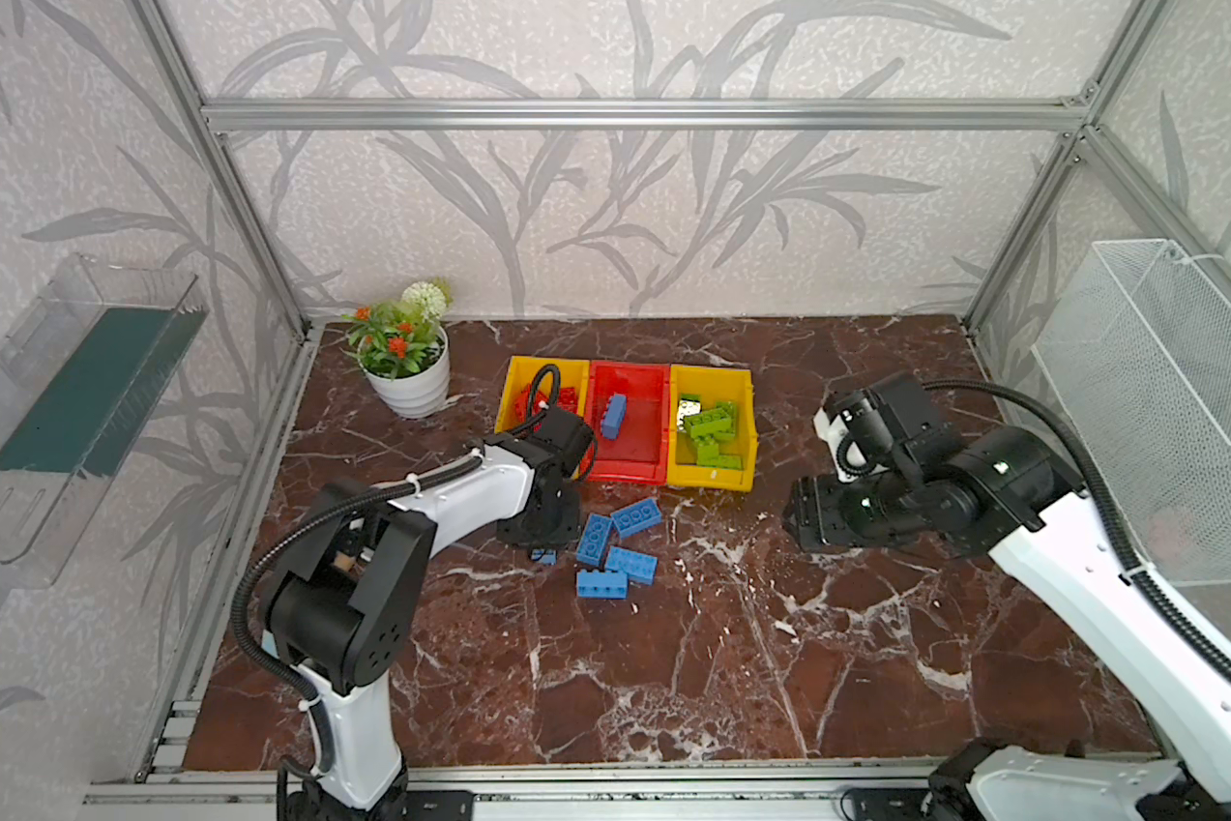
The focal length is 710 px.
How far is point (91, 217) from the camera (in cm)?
79.1
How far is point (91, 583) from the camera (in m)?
0.787
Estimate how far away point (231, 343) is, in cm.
108.1
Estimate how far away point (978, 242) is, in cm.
115.7
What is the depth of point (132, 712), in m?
0.852
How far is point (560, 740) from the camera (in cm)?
80.9
